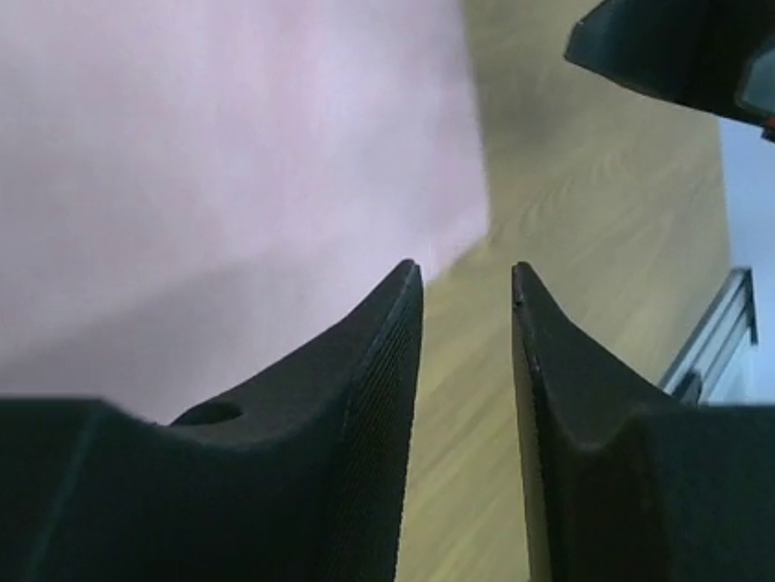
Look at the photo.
distance left right from fingers to the pink cloth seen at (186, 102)?
1. right by 8 cm
2. left by 8 cm
2
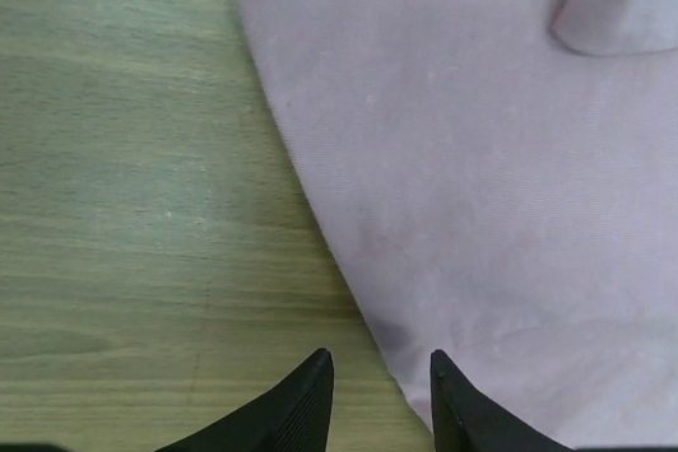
distance left right from fingers to the pink cloth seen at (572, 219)?
1. right by 6 cm
2. left by 6 cm
1
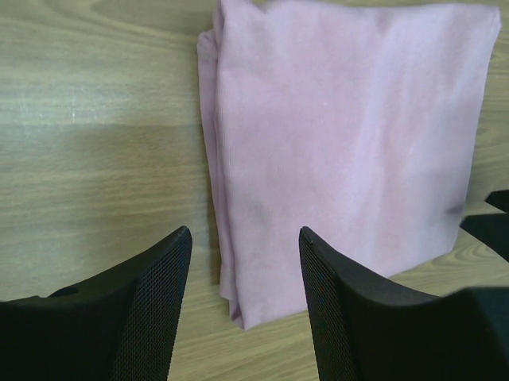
distance left right from fingers to the pink cloth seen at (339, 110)?
1. right by 7 cm
2. left by 7 cm
1
